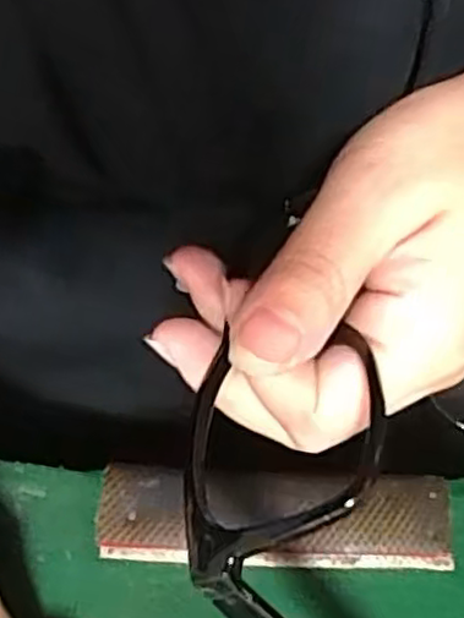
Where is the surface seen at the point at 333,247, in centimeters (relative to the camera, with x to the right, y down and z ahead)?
(2.2, -1.3, 18.3)

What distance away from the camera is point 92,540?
10.95 inches

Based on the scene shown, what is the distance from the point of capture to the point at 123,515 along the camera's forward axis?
0.916 feet

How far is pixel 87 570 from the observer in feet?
0.893

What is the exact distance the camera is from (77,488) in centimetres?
28.7

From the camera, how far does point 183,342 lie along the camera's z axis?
8.27 inches

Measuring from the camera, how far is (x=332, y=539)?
0.891ft

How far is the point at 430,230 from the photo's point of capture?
187 mm

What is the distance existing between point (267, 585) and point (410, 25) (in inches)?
6.92

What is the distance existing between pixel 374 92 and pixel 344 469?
0.122 meters

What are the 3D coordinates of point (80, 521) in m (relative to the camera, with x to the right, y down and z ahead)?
(-0.051, 0.072, 0.281)

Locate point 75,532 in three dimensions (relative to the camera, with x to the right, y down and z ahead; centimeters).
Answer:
(-5.3, 7.5, 27.9)

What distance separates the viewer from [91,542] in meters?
0.278

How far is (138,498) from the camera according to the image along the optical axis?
28.2cm
